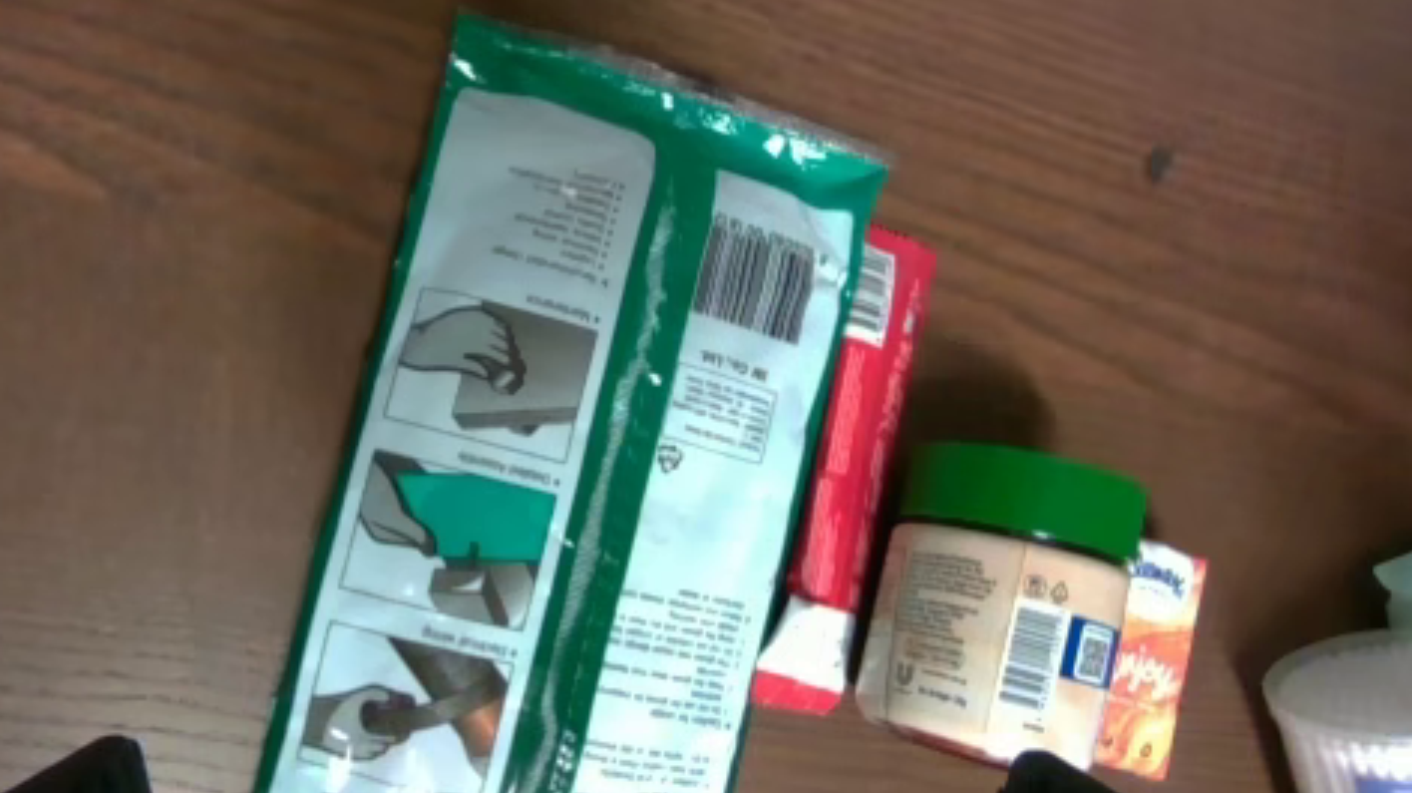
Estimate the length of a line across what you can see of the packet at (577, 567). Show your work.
Physical span ≈ 13.0 cm
Opposite edges: (335, 503), (765, 618)
Span in pixels = √((765 - 335)² + (618 - 503)²) = 445 px
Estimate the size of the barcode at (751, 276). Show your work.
Physical span ≈ 3.4 cm
Opposite edges: (705, 261), (808, 295)
Span in pixels = √((808 - 705)² + (295 - 261)²) = 108 px
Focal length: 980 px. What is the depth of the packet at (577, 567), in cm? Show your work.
Distance from the camera = focal length × physical span / span in pixels = 980 × 13.0 / 445 = 28.6 cm
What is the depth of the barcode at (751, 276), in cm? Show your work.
Distance from the camera = focal length × physical span / span in pixels = 980 × 3.4 / 108 = 30.9 cm
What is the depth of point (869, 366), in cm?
30.4
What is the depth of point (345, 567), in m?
0.26
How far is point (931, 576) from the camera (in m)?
0.27
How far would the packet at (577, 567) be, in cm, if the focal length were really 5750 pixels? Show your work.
Distance from the camera = focal length × physical span / span in pixels = 5750 × 13.0 / 445 = 168.0 cm
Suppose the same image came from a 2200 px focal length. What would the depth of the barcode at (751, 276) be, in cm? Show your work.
Distance from the camera = focal length × physical span / span in pixels = 2200 × 3.4 / 108 = 69.3 cm
